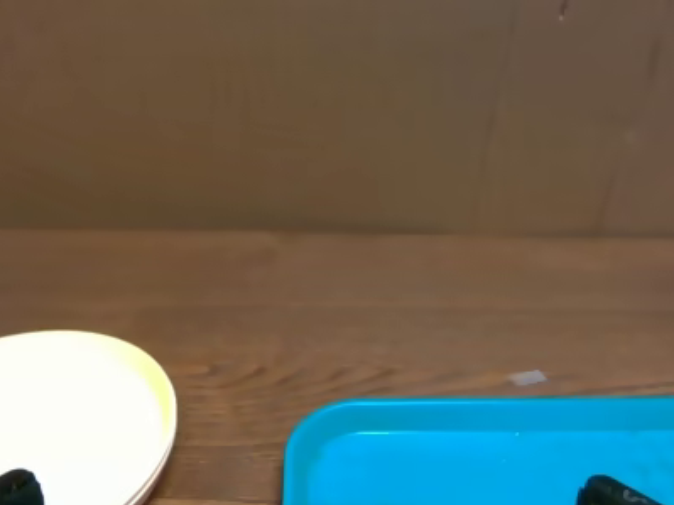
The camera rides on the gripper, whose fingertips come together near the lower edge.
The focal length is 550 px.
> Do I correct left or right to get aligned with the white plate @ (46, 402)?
Left.
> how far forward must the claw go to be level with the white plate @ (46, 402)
22.1 centimeters.
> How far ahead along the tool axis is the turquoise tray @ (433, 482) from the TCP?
16.2 centimeters.
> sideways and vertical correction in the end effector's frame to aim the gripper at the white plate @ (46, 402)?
Left by 17.3 centimeters / down by 14.2 centimeters.
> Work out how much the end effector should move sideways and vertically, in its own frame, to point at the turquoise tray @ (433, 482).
Right by 6.9 centimeters / down by 15.2 centimeters.
